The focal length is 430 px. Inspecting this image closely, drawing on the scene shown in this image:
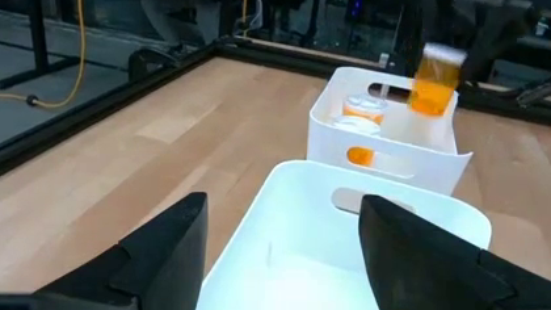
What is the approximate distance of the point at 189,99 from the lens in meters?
0.591

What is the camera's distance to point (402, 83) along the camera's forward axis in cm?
52.1

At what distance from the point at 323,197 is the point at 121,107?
34.1 centimetres

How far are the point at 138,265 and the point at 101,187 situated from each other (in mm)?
344

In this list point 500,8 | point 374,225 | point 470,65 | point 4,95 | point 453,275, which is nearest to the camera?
point 453,275

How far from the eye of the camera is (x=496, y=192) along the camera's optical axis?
18.69 inches

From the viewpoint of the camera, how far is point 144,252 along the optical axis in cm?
7.2

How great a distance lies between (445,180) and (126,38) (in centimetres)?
380.7

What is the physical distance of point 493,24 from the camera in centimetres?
39.6

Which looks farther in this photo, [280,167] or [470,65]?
[470,65]

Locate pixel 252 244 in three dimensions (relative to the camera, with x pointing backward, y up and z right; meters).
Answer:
(-0.277, -0.058, -0.016)

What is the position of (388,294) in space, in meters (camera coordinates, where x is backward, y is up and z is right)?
(-0.090, -0.029, 0.023)

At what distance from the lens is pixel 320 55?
2.769 feet

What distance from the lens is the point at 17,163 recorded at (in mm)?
392

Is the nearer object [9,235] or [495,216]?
[9,235]

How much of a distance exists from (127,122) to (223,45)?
36.2cm

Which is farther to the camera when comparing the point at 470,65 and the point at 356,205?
the point at 470,65

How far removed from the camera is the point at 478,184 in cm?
48.4

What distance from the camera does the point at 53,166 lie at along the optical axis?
0.399m

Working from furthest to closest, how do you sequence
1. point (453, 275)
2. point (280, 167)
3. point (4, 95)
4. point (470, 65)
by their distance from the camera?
1. point (4, 95)
2. point (470, 65)
3. point (280, 167)
4. point (453, 275)

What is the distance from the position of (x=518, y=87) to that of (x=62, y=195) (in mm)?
701

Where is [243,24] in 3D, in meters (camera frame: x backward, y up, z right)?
(-2.406, 0.749, -0.189)

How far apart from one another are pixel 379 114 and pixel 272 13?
2.598 meters
